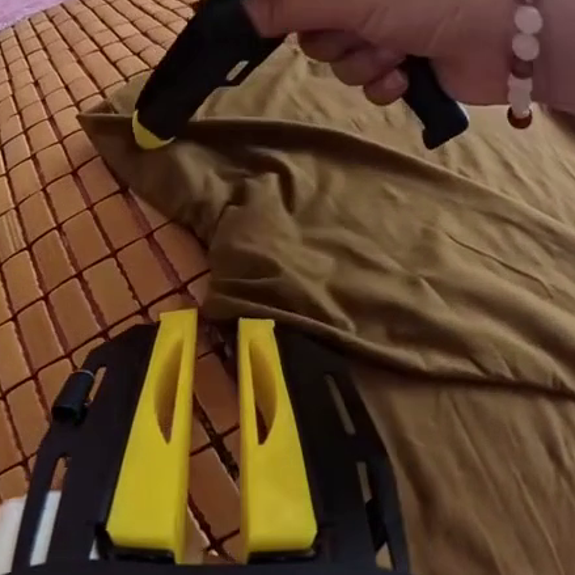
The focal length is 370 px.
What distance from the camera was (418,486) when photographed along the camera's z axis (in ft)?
0.484

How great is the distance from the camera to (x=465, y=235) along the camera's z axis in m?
0.206

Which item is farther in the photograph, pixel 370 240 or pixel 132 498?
pixel 370 240

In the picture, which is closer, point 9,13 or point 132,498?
point 132,498

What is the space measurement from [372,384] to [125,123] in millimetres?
210

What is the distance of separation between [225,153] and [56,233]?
113 millimetres

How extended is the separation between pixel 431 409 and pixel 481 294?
6.8 centimetres

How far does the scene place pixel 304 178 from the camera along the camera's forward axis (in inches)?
8.32

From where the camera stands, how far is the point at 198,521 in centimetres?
13.3

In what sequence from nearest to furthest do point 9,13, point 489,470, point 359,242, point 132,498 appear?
point 132,498, point 489,470, point 359,242, point 9,13

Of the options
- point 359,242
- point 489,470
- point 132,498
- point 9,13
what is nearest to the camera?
point 132,498

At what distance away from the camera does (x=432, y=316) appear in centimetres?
17.7

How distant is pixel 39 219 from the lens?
192 mm

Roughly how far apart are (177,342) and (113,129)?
18.1cm

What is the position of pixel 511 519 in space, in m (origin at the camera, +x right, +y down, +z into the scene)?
(0.115, 0.108, 0.143)

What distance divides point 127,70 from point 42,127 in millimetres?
88

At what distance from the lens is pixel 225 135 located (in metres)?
0.218

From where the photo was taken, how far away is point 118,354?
0.092 metres

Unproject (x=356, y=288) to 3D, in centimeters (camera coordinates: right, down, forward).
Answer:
(3.4, 0.0, 18.2)

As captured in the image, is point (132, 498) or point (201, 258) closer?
point (132, 498)

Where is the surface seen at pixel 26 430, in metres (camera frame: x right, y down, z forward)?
(-0.125, 0.069, 0.141)

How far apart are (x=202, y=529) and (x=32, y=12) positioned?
0.594m

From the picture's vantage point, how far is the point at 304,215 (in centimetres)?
20.1
